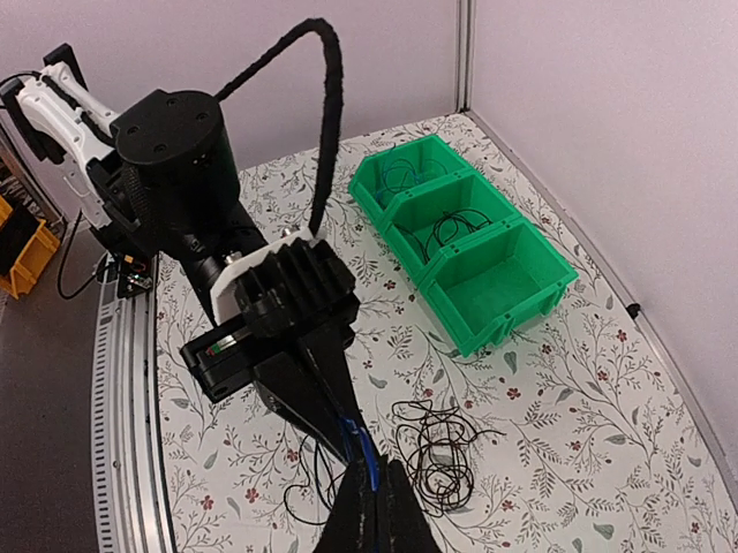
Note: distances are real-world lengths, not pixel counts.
(1) What's the straight distance from point (710, 228) over to point (445, 139)?
Solution: Roughly 551 mm.
(2) Is point (69, 438) more distant from the camera than 730 mm?
Solution: no
(3) What's the camera depth reading for point (541, 29)?
Solution: Maybe 524 mm.
(4) please estimate depth for point (121, 366)
Solution: Estimated at 530 mm.
(5) Let me know whether point (445, 139) is farther from the camera than 350 mm.
Solution: yes
(6) For this photo, is point (539, 355) or point (710, 228) closer to the camera?
Solution: Closer: point (710, 228)
